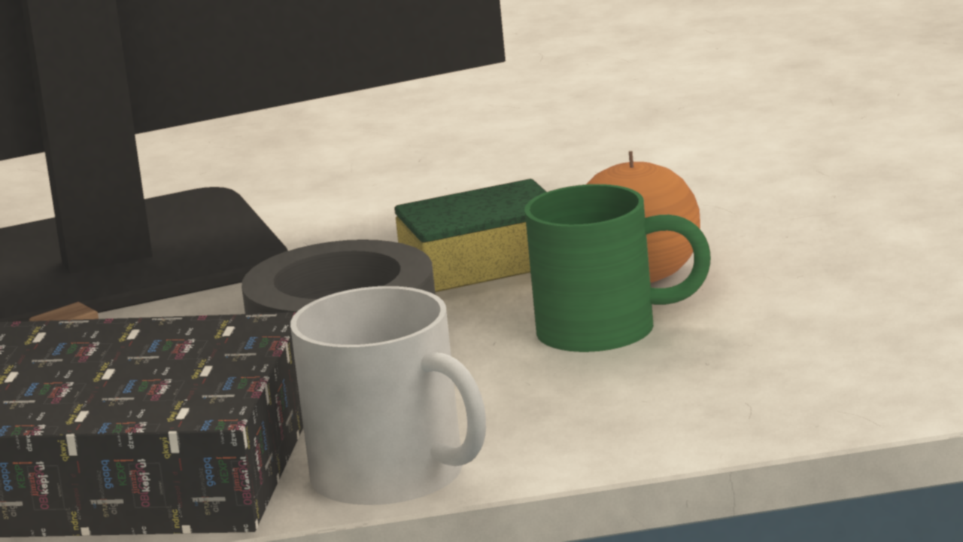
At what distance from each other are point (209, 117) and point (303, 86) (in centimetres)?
6.6

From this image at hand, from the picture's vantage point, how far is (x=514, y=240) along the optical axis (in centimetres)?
183.3

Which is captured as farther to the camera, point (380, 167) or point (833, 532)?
point (833, 532)

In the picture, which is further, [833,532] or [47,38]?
[833,532]

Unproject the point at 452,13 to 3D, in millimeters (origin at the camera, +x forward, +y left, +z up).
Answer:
(1952, 19, 170)

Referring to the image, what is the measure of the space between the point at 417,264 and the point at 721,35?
602mm

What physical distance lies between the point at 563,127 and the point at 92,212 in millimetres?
383

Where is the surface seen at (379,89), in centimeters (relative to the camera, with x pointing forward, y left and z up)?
(222.6, 7.7, 13.7)

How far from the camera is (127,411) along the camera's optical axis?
1.553m

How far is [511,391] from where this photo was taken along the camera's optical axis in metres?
1.678

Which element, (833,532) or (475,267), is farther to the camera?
(833,532)

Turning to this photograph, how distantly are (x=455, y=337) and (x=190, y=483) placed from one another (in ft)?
0.898

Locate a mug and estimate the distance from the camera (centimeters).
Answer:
(600,266), 170.0 centimeters

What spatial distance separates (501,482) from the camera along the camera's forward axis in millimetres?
1566

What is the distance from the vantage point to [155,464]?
5.023 ft

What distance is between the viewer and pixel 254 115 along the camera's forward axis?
2196mm

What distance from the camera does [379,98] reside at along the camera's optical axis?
7.234ft

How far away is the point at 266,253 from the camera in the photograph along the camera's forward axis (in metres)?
1.894
